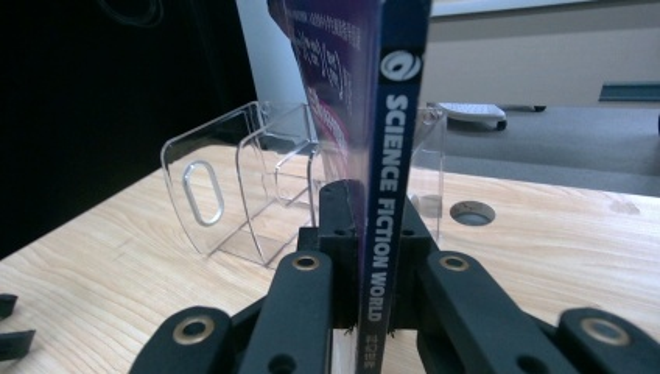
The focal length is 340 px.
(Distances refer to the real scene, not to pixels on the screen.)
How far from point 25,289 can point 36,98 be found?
1.068 meters

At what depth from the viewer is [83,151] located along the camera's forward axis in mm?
1301

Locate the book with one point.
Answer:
[397,179]

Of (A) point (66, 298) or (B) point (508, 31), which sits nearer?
(A) point (66, 298)

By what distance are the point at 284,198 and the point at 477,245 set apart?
0.257 meters

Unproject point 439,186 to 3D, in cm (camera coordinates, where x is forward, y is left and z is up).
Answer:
(32.9, -10.7, 0.0)

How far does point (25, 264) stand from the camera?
45.1cm

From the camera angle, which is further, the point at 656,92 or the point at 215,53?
the point at 215,53

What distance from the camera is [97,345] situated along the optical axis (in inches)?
12.58

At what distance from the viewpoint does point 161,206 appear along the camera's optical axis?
20.53 inches

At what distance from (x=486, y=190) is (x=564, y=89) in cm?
113.1

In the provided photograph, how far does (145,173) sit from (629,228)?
167.3cm

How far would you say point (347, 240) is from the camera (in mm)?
79

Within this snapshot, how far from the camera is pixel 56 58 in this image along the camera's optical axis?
117.7 centimetres

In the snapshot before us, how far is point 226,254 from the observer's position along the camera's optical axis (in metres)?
0.400

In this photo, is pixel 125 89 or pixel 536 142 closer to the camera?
pixel 125 89

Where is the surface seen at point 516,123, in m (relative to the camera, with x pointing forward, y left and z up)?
(1.955, -1.084, 0.364)

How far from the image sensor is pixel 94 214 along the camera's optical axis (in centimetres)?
53.3

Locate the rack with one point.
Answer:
(234,187)
